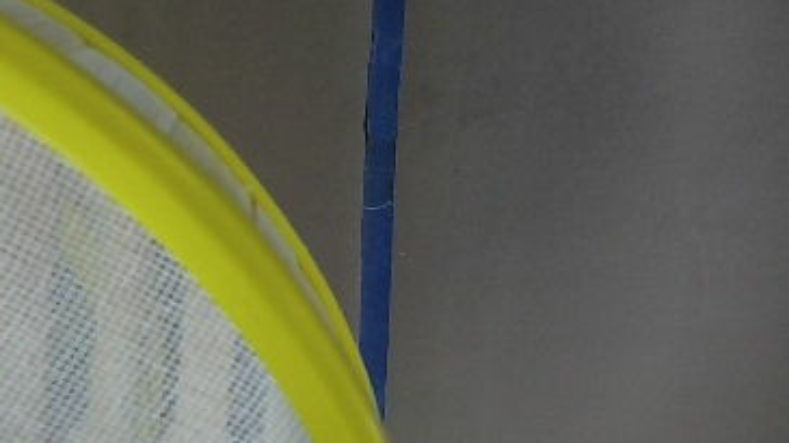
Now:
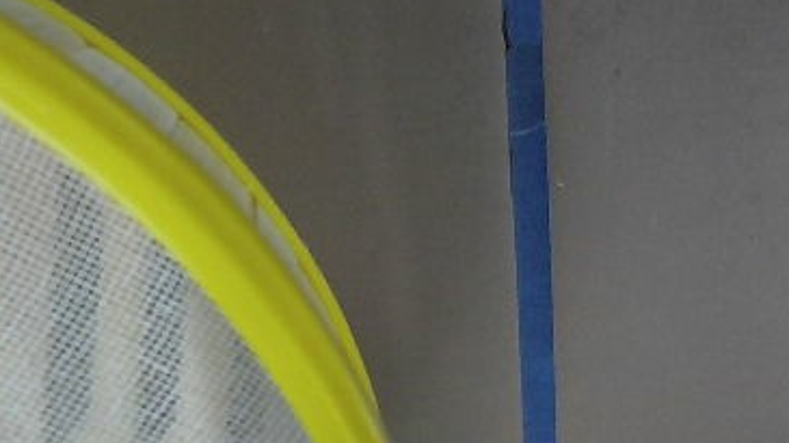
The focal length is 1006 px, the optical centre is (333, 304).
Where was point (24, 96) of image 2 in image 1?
moved
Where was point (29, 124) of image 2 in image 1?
moved
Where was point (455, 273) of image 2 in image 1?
hidden
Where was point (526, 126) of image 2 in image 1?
[377, 204]
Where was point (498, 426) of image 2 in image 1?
hidden
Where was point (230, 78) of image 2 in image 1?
hidden
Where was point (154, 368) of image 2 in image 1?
moved
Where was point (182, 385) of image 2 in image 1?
moved
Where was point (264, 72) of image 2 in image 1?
hidden
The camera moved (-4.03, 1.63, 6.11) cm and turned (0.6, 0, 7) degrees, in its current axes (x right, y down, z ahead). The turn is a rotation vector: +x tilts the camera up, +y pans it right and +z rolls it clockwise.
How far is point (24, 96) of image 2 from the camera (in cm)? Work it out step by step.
In image 1: it moved, so can't triangulate
Depth by eye ≈ 10.8 cm
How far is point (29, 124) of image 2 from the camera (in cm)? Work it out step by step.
In image 1: it moved, so can't triangulate
Depth by eye ≈ 10.9 cm
